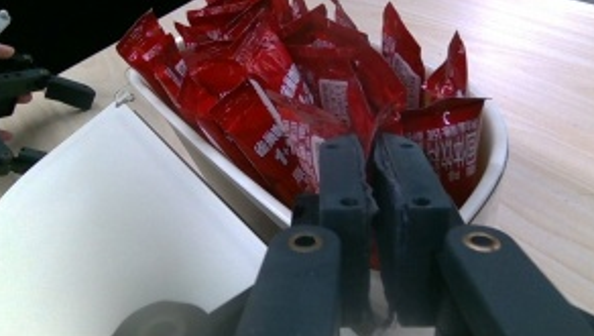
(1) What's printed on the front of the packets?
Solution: White lettering
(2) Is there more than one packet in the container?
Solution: Yes, the container holds a pile of packets.
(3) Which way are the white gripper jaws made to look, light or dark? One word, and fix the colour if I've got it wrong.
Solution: Dark
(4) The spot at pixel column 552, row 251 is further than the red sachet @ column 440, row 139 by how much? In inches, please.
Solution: 4.9 in
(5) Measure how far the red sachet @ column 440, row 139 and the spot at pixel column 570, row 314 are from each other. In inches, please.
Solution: 2.6 in
